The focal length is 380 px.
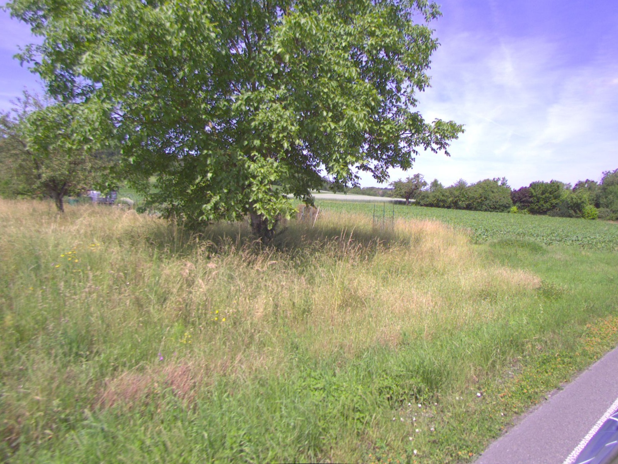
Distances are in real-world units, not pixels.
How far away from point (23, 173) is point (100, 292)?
15.5 m

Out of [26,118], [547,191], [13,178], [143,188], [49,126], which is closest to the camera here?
[26,118]

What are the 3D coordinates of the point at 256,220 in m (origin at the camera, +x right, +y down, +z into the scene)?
(-1.57, -0.33, 11.48)

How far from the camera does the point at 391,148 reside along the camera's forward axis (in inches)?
437

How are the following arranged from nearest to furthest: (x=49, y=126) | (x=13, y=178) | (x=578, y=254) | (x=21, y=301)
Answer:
1. (x=21, y=301)
2. (x=49, y=126)
3. (x=13, y=178)
4. (x=578, y=254)

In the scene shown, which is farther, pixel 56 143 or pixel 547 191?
pixel 547 191

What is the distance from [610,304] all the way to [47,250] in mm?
10251

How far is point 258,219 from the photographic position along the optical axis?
1130cm

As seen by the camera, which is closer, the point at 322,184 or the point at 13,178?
the point at 322,184

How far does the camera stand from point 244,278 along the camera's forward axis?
258 inches

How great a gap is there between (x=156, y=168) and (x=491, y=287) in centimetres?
963

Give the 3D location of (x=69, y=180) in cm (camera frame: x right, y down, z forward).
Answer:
(-964, -199, 1553)

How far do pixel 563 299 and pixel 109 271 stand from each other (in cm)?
860

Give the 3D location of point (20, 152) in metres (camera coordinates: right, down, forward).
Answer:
(-10.99, -2.92, 14.71)

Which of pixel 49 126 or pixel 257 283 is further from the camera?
pixel 49 126

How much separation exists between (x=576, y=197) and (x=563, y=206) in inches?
118

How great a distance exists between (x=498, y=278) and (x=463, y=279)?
4.35ft

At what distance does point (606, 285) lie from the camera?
10.0 metres

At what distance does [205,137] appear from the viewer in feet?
27.2

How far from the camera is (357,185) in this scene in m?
13.0

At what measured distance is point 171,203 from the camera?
12.4m

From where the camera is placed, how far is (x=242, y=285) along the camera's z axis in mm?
6752

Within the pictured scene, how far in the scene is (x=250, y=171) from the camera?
8.37m
